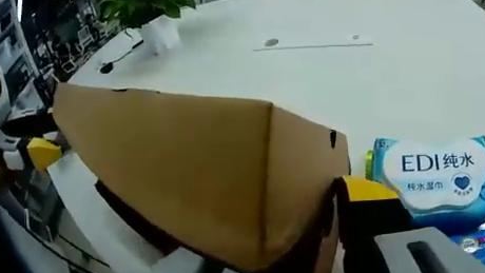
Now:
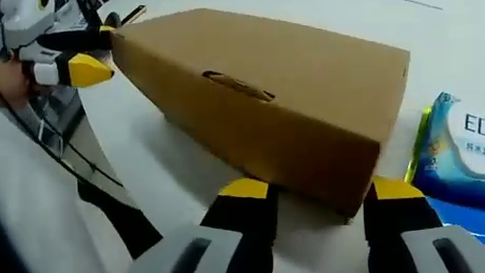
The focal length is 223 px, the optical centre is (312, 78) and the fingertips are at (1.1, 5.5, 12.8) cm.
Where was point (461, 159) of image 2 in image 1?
[405, 200]
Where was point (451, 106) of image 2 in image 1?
[386, 152]
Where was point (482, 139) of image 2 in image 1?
[424, 175]
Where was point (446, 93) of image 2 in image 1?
[381, 138]
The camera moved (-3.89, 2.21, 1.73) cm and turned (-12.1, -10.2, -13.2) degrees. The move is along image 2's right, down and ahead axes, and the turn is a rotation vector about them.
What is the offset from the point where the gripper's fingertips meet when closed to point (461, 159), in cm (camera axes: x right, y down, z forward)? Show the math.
Same point in image 1: (405, 200)
Lens distortion: too large to triangulate
Estimated depth ~ 14.6 cm
Right of the camera ~ 12.3 cm
Down from the camera ~ 6.8 cm
From the fingertips = (right, down, depth) - fingertips = (12.3, 6.8, 14.6) - (1.1, 5.5, 12.8) = (11.2, 1.3, 1.8) cm
If I closed now, would that point be between the fingertips? no
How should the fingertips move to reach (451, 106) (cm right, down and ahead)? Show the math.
Same point in image 1: (386, 152)
Lens distortion: too large to triangulate
Estimated depth ~ 18.1 cm
Right of the camera ~ 13.2 cm
Down from the camera ~ 2.7 cm
From the fingertips = (right, down, depth) - fingertips = (13.2, 2.7, 18.1) - (1.1, 5.5, 12.8) = (12.1, -2.8, 5.3) cm
If I closed now, would that point be between the fingertips? no
